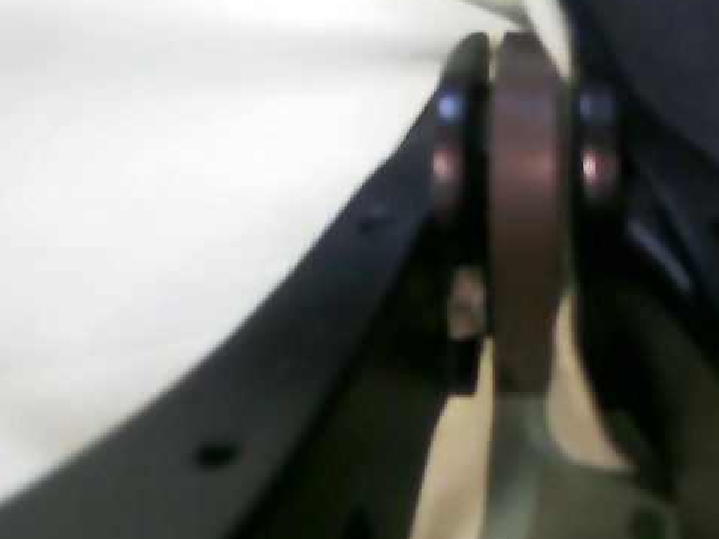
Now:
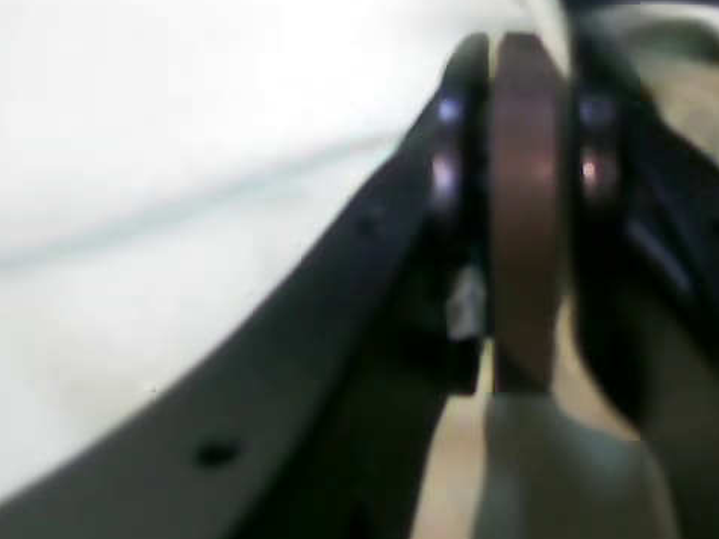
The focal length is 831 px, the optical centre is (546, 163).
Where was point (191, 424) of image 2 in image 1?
on the gripper
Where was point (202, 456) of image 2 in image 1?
on the gripper
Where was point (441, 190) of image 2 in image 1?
on the gripper
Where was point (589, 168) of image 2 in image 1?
on the gripper
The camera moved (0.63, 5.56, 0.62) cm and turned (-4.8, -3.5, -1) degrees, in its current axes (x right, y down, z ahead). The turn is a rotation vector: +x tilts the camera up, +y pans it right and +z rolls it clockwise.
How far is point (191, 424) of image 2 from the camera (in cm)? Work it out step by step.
Same point in image 1: it moves with the camera, so can't triangulate
Estimated depth ≈ 6.1 cm
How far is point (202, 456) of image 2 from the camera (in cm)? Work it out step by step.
Same point in image 1: it moves with the camera, so can't triangulate
Estimated depth ≈ 5.8 cm
